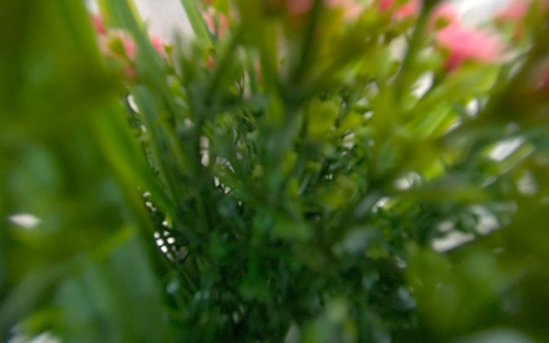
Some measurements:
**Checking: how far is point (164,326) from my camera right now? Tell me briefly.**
About 73 mm.

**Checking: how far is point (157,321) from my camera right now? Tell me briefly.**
About 69 mm.

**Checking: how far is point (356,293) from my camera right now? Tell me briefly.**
About 114 mm.

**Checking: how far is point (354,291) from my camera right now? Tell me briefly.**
About 115 mm.

